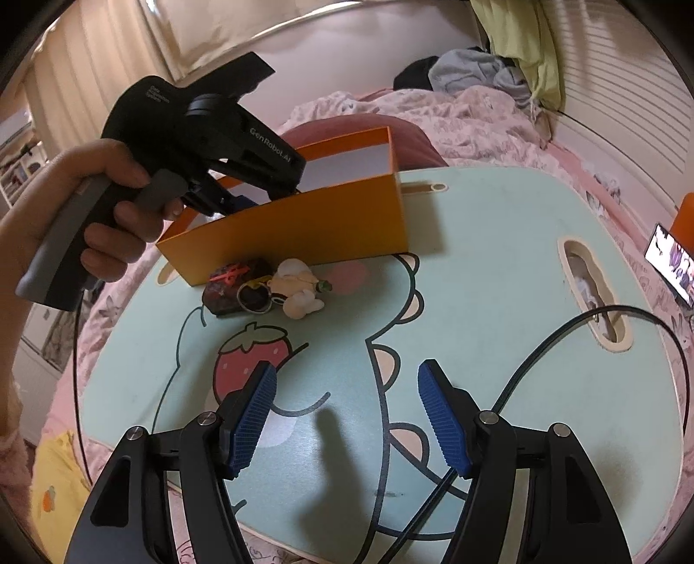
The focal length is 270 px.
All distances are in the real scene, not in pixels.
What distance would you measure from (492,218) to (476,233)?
27 mm

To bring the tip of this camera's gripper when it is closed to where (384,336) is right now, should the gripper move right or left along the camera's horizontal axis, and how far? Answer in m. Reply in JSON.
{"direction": "right", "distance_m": 0.022}

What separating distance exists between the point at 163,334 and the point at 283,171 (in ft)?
0.681

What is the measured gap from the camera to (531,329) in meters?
0.129

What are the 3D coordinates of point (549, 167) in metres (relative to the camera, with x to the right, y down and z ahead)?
(0.376, -0.237, 0.344)

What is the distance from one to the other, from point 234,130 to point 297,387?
14.8 cm

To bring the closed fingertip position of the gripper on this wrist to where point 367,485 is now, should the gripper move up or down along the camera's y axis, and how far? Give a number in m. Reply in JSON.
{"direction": "down", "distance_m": 0.054}

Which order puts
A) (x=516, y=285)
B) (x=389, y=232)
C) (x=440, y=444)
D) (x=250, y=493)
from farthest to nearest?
1. (x=389, y=232)
2. (x=516, y=285)
3. (x=250, y=493)
4. (x=440, y=444)

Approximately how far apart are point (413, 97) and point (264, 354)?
1.024m

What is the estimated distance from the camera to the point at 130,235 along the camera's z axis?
4.13 inches

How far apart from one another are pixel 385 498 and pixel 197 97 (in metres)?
0.216

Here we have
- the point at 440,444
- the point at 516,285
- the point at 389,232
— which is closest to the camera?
the point at 440,444

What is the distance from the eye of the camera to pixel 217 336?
0.661 feet

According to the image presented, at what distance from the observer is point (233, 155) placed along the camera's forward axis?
0.408 ft

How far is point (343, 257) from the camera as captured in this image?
0.695 feet

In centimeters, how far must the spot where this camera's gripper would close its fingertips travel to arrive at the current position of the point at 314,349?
4.4

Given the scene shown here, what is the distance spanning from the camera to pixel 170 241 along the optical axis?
21.6 cm

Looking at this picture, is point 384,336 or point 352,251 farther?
point 352,251

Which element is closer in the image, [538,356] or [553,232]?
[538,356]

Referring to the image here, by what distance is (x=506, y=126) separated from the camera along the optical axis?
510 millimetres

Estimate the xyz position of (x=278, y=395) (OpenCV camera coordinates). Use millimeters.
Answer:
(-41, 61, 151)

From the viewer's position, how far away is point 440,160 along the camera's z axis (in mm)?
297

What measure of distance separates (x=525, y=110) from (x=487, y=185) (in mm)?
761

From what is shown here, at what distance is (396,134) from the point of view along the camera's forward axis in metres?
0.298

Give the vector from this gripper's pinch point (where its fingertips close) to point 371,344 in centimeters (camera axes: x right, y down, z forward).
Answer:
(1.4, -0.7, 2.8)

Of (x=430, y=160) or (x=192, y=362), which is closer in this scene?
(x=192, y=362)

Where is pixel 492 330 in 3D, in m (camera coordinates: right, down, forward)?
(0.085, 0.021, 0.138)
